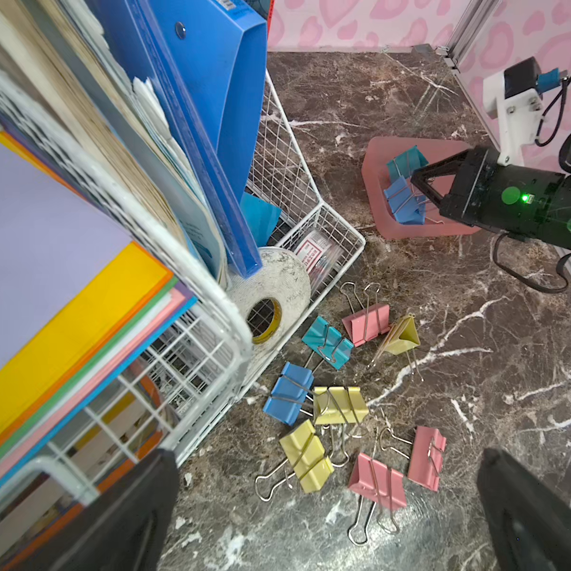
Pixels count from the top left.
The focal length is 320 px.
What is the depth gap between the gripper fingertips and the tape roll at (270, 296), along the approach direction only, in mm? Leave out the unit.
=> 184
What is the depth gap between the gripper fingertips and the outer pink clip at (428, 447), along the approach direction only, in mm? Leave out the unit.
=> 152
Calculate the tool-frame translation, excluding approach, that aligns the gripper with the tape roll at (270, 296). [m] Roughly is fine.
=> left: 0.05; down: 0.05
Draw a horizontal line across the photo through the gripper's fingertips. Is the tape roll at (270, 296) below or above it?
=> above
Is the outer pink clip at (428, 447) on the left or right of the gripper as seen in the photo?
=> right
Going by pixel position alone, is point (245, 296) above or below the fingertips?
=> above
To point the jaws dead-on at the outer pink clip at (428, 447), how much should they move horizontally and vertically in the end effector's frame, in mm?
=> right: 101; down: 190
